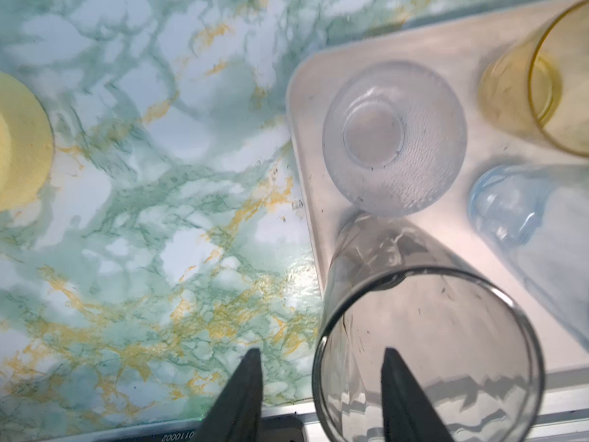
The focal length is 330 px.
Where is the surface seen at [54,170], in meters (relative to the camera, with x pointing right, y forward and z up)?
(-0.190, 0.272, 0.040)

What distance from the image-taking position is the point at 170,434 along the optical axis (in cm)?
31.3

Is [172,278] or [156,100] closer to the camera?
[156,100]

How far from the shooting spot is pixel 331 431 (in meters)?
0.131

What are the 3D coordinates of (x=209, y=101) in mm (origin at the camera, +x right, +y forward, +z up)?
(-63, 245, 86)

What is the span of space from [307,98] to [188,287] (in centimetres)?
17.3

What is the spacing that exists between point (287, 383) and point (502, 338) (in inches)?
8.19

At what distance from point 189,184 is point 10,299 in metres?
0.185

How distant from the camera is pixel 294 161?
0.249 m

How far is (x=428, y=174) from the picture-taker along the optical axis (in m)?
0.160

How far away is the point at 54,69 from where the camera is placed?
0.252m

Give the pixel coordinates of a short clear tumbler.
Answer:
(392, 136)

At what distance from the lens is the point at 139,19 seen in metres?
0.236

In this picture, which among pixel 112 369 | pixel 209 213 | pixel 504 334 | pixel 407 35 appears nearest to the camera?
pixel 504 334

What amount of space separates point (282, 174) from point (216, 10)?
12.2cm

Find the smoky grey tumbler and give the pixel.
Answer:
(429, 363)

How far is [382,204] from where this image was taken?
0.168m

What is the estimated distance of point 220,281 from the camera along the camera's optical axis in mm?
281

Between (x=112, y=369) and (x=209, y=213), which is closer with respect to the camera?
(x=209, y=213)
